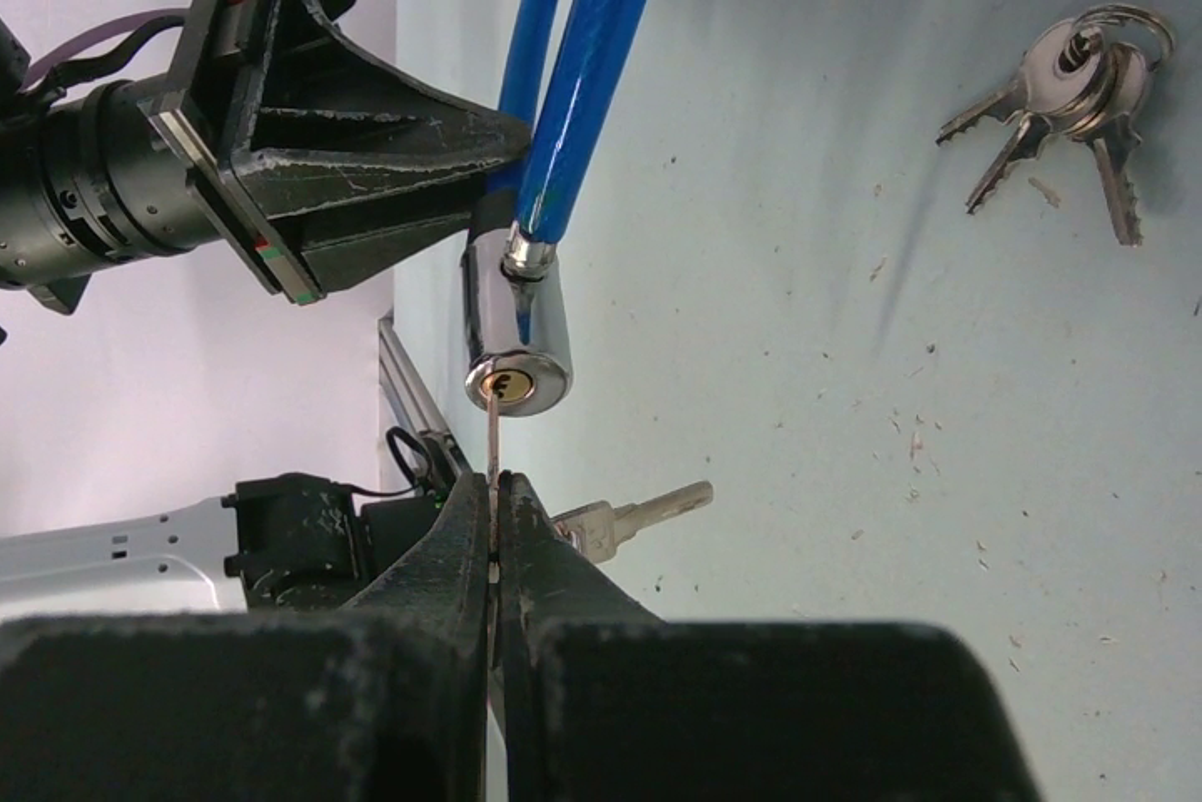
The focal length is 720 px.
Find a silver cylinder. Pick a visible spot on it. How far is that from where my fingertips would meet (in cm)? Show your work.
Where the fingertips would meet: pixel (497, 486), depth ≈ 14.9 cm
Silver cylinder: pixel (516, 324), depth ≈ 15.4 cm
Ahead = object depth - fingertip depth = 15.4 - 14.9 = 0.5 cm
Right of the fingertips ≈ 0.4 cm
Down from the fingertips ≈ -3.4 cm
Distance = √(ahead² + right² + down²) = √(0.5² + 0.4² + (-3.4)²) = 3.5 cm
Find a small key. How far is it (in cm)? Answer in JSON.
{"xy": [1106, 132], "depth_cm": 11.3}
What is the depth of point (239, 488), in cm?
45.6
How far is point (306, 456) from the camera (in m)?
0.802
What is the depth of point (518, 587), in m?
0.086
